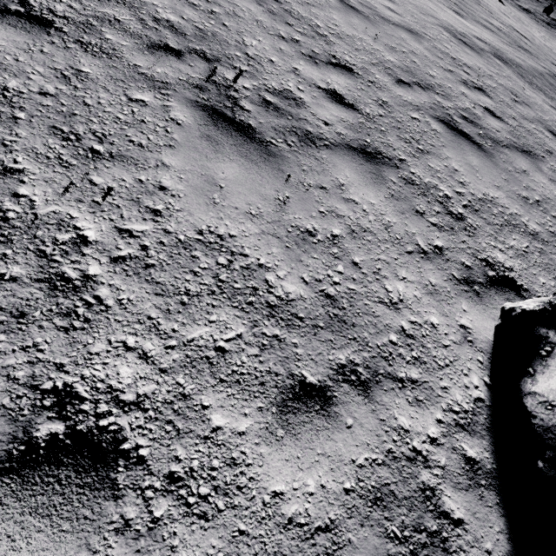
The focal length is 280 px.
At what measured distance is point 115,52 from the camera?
9.90 feet

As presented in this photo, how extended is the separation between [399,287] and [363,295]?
442 millimetres

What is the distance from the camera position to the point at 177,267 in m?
2.08

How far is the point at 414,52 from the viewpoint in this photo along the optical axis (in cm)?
609

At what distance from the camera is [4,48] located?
2.56 m

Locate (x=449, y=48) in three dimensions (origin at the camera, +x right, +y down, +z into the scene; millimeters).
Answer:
(4448, -5957, 7207)

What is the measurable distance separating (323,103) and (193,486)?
4395mm

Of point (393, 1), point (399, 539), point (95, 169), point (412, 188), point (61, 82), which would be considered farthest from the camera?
point (393, 1)

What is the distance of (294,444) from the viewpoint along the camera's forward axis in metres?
1.73

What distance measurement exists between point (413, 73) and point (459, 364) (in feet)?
18.9

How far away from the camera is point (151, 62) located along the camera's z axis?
3.13 metres

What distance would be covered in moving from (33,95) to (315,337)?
10.4 ft

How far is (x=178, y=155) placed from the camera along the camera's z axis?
2604 mm

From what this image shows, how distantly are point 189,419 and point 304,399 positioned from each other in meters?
0.74

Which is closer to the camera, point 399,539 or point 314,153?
point 399,539

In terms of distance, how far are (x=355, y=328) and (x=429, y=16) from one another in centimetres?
1101

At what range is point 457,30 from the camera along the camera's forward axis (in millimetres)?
8594

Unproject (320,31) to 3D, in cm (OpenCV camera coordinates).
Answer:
(76, -445, 502)

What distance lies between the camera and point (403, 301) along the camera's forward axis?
8.50 ft

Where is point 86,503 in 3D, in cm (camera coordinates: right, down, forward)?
(-91, 108, 133)

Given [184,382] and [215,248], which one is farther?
[215,248]

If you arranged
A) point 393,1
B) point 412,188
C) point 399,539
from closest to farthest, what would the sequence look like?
1. point 399,539
2. point 412,188
3. point 393,1

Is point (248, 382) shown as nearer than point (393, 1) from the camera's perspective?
Yes
